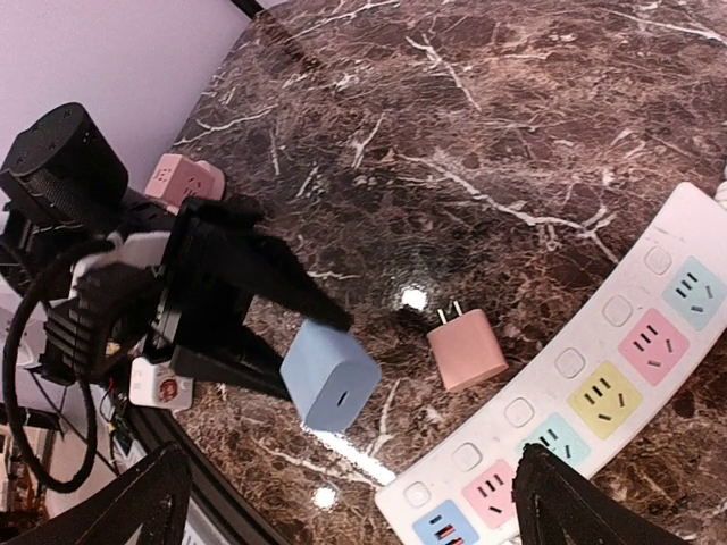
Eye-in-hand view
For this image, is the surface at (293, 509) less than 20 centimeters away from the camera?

Nope

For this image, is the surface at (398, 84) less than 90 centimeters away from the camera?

Yep

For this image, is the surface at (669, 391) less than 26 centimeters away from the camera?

Yep

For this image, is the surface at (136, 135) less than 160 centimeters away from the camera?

Yep

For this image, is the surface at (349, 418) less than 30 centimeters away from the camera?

Yep

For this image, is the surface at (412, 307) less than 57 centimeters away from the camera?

Yep

